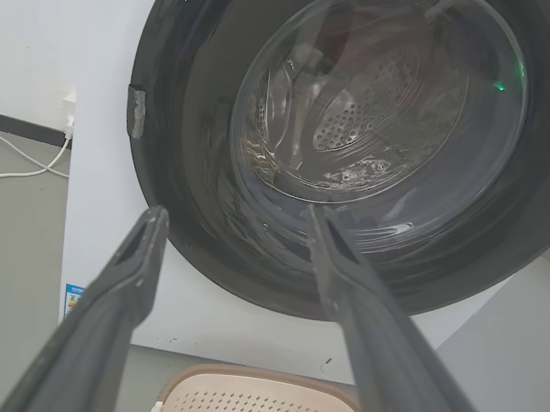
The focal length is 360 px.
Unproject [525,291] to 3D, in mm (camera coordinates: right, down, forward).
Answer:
(847, 290, 1262)

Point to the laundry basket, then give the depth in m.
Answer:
[246, 397], 0.514 m

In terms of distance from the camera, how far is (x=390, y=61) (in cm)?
39.0

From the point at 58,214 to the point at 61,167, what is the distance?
0.21 metres

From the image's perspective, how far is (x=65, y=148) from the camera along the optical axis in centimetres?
100.5

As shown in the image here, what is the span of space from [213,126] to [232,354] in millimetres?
423

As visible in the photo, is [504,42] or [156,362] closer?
[504,42]

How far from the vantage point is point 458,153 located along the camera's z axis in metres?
0.44

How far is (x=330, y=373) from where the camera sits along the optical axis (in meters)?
0.66

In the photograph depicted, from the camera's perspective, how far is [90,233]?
0.44 m

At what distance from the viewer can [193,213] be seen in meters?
0.40

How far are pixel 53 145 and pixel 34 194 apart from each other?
250 millimetres

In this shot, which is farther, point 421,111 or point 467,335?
point 467,335

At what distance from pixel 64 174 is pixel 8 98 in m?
0.28

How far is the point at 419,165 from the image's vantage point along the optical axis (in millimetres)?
475

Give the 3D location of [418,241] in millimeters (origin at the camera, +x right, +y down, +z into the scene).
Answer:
(180, 44, 465)

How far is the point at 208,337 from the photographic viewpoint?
57.9 cm

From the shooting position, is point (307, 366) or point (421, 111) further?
point (307, 366)
